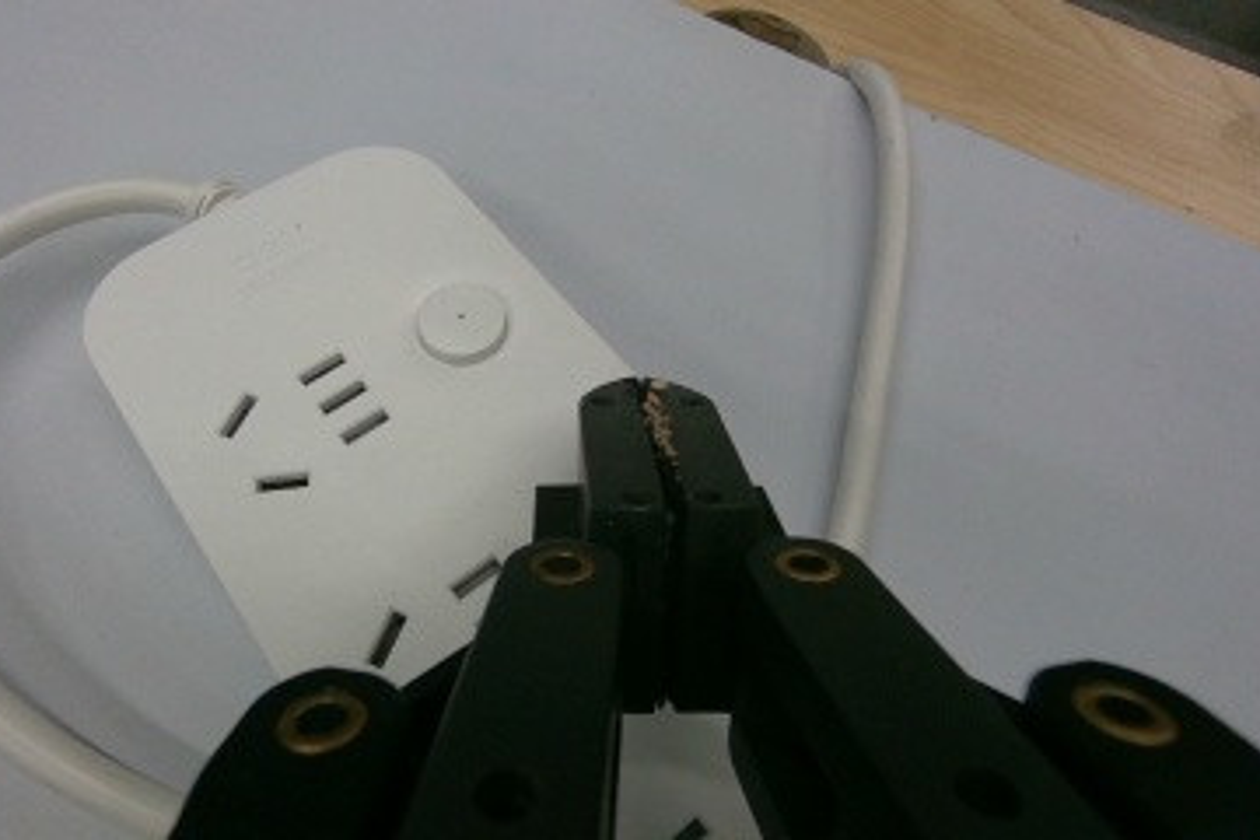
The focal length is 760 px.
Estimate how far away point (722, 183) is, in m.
0.18
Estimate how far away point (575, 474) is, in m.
0.11
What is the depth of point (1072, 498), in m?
0.15
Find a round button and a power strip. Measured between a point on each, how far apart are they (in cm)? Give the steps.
Round button: pixel (463, 323), depth ≈ 12.0 cm
Power strip: pixel (348, 435), depth ≈ 11.3 cm
Offset across the image ≈ 2.4 cm
Depth offset = 12.0 − 11.3 = 0.7 cm
Straight-line distance = √(offset across the image² + depth offset²) = √(2.4² + 0.7²) = 2.5 cm
